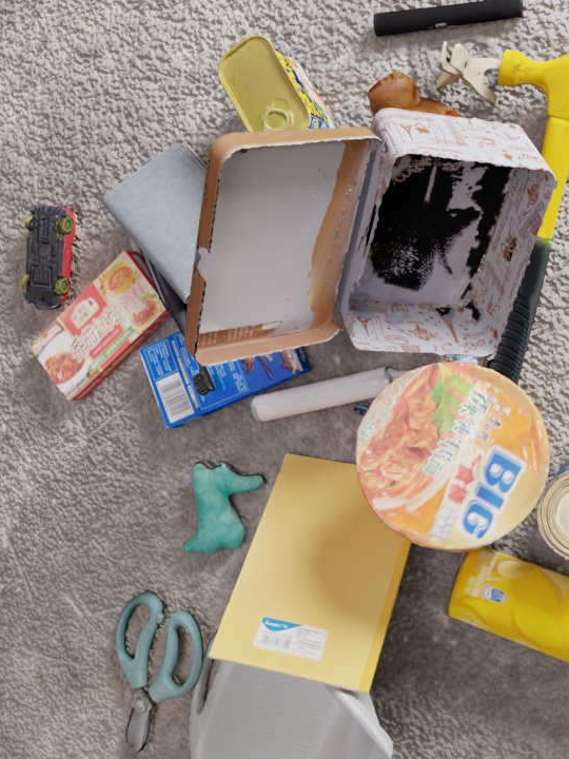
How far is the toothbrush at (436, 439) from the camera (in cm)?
87.1
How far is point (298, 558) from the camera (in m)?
0.847
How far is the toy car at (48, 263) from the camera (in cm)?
98.5
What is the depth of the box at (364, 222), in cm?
72.3
